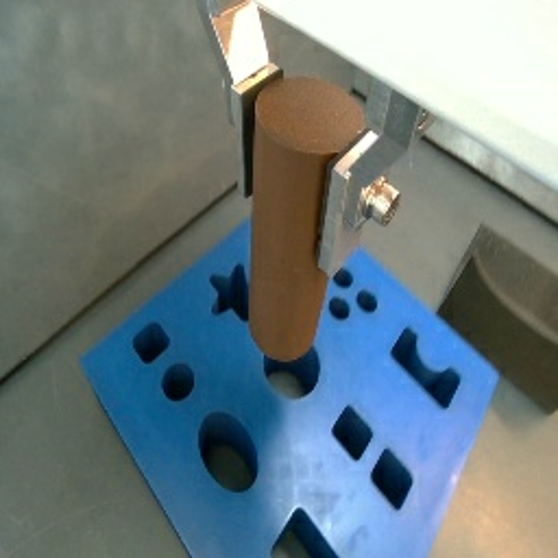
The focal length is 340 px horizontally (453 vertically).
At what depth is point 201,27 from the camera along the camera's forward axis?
1.245 feet

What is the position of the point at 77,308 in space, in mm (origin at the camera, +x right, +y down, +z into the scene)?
(-175, 18, 304)

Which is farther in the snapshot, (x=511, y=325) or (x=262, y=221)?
(x=511, y=325)

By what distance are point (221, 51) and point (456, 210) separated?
0.414m

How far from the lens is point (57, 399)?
0.274m

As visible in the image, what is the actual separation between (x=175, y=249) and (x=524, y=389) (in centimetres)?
35.7

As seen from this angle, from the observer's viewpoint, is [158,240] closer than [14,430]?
No

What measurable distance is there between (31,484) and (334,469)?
215mm

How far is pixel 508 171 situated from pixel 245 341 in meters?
0.433

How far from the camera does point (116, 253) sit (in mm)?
325

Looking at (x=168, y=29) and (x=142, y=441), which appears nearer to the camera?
(x=142, y=441)

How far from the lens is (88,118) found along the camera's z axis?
1.008 feet

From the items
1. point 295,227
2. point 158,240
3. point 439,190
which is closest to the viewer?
point 295,227

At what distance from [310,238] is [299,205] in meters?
0.014

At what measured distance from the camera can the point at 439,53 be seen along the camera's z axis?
68mm

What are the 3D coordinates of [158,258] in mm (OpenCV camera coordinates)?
(-118, -18, 351)

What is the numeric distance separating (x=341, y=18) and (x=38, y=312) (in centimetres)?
30.2

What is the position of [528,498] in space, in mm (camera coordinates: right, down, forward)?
(209, 133, 276)

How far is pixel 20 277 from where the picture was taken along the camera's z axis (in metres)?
0.276

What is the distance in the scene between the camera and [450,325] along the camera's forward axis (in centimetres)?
34.3

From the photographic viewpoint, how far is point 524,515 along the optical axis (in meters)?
0.269

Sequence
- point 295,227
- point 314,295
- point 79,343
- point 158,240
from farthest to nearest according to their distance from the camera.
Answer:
point 158,240 > point 79,343 > point 314,295 > point 295,227

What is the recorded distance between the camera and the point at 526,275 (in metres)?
0.364
